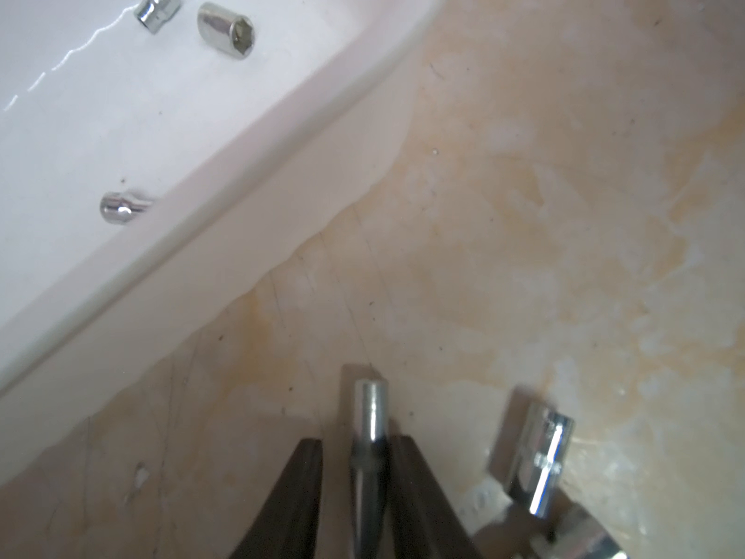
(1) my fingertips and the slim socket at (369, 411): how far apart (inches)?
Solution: 0.5 inches
